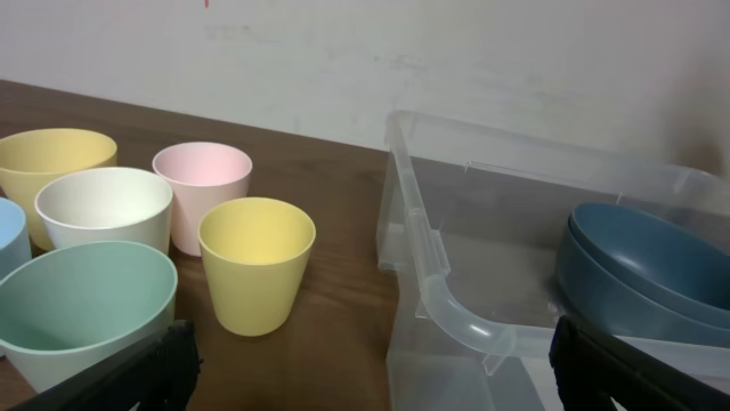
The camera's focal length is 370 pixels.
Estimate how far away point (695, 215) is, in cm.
41.0
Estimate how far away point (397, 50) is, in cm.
53.7
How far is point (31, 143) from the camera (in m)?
0.293
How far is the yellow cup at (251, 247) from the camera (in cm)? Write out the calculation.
Actual size ~ 9.9 cm
Edge pixels: (225, 326), (268, 198)
Apparent size = sqrt((268 - 225)**2 + (326 - 198)**2) = 135 px
Depth = focal length * actual size / apparent size = 370 * 9.9 / 135 = 27.1 cm
